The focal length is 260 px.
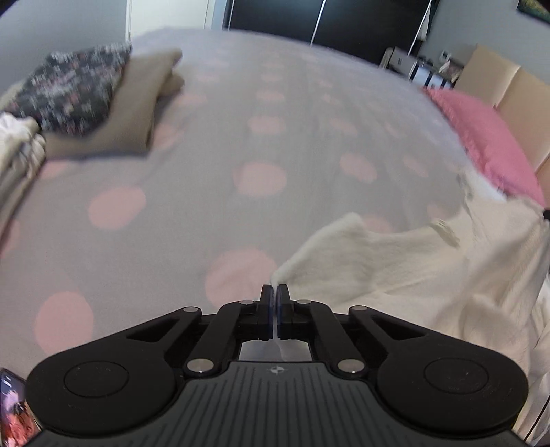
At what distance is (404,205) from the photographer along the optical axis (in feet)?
1.290

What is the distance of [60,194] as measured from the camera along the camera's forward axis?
24.8 cm

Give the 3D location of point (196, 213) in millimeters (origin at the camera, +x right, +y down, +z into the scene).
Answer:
(-91, -19, 282)

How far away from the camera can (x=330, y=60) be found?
961 mm

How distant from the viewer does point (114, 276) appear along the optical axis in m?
0.213

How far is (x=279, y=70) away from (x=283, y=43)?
50.0 cm

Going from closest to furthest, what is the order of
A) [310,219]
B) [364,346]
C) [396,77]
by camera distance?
[364,346] → [310,219] → [396,77]

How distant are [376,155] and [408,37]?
2266 millimetres

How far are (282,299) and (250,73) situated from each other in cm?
68.6

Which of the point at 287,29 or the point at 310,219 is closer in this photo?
the point at 310,219

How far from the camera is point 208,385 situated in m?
0.052

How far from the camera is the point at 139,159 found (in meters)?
0.314

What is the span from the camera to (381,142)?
523mm

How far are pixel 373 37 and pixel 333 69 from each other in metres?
1.553

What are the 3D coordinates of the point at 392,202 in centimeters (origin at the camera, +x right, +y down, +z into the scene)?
(18.8, -4.6, 38.9)

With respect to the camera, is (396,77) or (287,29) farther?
(287,29)

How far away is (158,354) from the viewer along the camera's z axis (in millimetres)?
61
